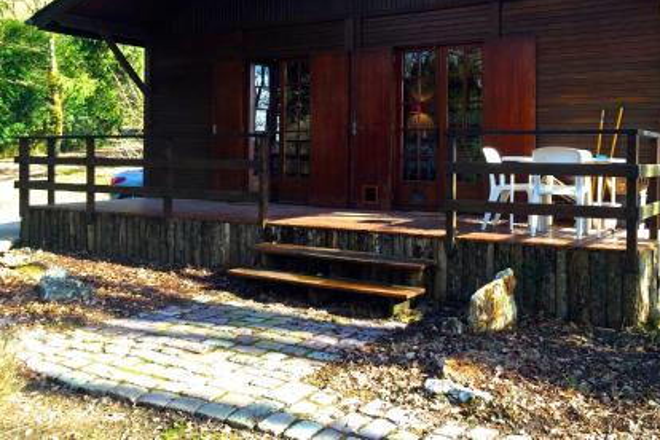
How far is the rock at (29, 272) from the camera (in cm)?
662.1
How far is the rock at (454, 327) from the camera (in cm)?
463.7
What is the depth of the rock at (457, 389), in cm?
343.9
